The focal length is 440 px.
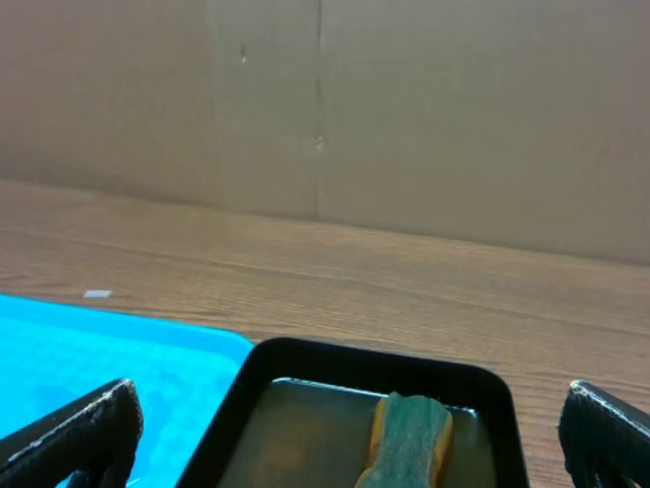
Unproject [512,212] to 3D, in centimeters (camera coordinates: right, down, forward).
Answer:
(25.5, -4.3, 58.3)

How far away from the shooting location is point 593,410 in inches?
3.14

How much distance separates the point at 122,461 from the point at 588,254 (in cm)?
63.7

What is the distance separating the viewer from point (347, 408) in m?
0.33

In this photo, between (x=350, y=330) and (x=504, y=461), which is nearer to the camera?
(x=504, y=461)

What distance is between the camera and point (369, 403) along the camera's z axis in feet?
1.09

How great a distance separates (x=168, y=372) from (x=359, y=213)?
0.36m

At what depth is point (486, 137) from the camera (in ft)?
1.80

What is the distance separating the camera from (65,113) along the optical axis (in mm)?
710

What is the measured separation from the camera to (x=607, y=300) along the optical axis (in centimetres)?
48.1

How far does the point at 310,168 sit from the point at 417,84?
18.5 centimetres

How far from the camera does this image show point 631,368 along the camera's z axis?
14.95 inches

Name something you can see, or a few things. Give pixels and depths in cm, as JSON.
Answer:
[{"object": "brown cardboard wall", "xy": [462, 110], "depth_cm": 54.2}]

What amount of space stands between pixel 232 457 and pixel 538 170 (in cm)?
48.5

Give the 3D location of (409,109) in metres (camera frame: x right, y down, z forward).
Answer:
(0.109, -0.173, 0.557)

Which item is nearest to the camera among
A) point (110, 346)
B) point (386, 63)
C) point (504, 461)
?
point (504, 461)

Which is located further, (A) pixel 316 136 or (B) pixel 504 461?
(A) pixel 316 136

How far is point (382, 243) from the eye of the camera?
0.60 metres
